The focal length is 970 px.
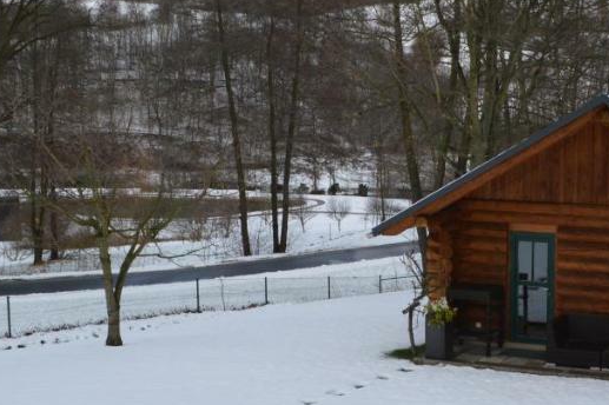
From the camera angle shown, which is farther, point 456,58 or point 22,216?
point 22,216

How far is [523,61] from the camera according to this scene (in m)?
25.2

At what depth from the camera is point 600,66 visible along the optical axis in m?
25.4

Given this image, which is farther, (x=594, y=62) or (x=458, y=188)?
(x=594, y=62)

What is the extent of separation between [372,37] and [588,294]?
497 inches

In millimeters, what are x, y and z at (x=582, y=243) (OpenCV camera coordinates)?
(4794, 700, 16317)

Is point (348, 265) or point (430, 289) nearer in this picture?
point (430, 289)

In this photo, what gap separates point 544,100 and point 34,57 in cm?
2076

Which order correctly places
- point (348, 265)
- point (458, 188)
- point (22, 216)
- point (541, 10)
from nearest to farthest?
1. point (458, 188)
2. point (541, 10)
3. point (348, 265)
4. point (22, 216)

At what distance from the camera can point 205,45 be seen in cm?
4005

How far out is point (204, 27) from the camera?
138 feet

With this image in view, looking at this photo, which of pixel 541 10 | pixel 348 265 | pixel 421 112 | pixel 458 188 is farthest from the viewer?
pixel 348 265

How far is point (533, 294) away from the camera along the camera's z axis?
17.2 meters

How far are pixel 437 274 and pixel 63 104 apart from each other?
970 inches

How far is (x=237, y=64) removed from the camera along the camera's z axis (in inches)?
1799

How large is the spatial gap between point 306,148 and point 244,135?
14.3 metres

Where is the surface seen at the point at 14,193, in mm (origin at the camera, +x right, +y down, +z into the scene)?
(-13141, -408, 46444)

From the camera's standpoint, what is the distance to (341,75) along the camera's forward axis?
1283 inches

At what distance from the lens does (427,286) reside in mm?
17793

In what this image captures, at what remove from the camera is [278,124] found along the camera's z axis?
4377 centimetres

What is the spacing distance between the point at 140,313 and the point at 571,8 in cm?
1337

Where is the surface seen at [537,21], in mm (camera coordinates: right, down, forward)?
(5880, -4560, 23964)

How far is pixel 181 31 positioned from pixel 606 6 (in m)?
32.1
